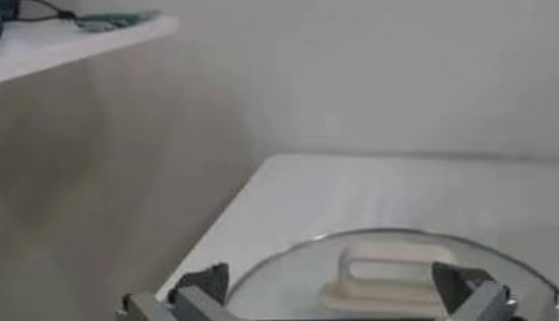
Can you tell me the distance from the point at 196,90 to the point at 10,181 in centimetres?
43.3

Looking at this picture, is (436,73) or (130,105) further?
(130,105)

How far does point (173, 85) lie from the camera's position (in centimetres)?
78.9

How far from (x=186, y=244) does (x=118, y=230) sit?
5.22 inches

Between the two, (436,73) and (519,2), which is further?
(436,73)

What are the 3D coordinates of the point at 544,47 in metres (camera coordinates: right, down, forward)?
(0.332, -0.142, 0.613)

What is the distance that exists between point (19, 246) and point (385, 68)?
0.782 metres

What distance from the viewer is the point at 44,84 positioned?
858mm

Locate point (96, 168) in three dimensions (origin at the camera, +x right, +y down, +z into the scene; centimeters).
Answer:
(-31.3, 1.4, 88.8)

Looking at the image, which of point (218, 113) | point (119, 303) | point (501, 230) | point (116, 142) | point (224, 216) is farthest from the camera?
point (119, 303)

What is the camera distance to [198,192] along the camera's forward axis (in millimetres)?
846

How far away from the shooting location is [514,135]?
66.3 centimetres

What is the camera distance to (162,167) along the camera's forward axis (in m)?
0.848

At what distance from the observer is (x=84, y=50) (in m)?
0.459

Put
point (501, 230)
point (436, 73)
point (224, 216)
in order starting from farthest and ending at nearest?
point (436, 73), point (224, 216), point (501, 230)

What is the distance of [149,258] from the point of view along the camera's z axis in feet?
3.041

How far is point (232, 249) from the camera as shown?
1.702 ft

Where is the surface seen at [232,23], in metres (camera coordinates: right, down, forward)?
(-0.067, -0.195, 0.726)

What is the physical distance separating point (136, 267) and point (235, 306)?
563mm

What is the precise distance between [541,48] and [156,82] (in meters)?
0.549

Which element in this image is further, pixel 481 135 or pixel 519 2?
pixel 481 135

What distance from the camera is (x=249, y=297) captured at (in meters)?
0.442

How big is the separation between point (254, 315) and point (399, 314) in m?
0.120
